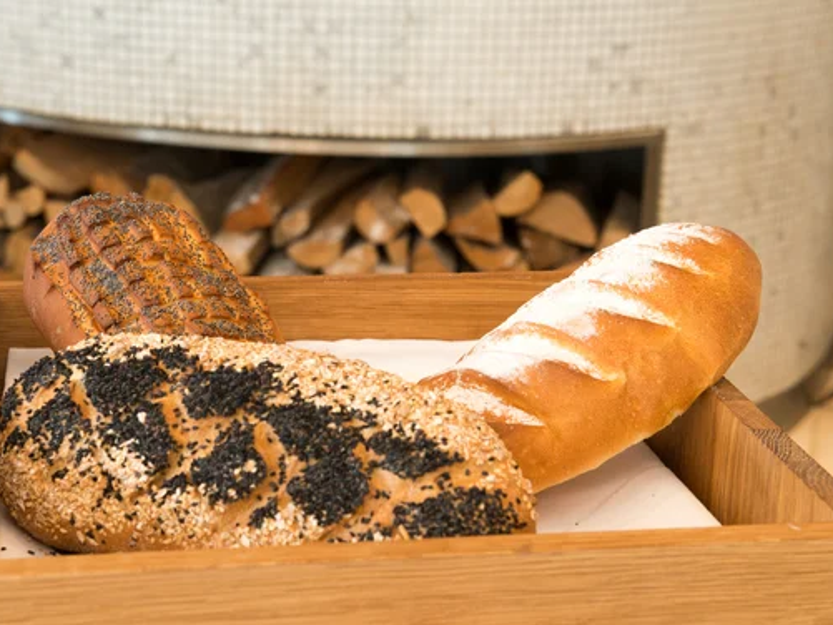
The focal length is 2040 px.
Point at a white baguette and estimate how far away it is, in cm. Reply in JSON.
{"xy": [612, 348], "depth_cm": 125.9}
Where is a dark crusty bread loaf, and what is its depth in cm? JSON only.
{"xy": [241, 449], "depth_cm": 112.5}
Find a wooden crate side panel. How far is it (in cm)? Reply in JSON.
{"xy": [740, 464], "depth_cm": 124.4}
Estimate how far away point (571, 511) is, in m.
1.26
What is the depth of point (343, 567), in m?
1.03
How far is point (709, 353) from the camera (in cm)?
128.6
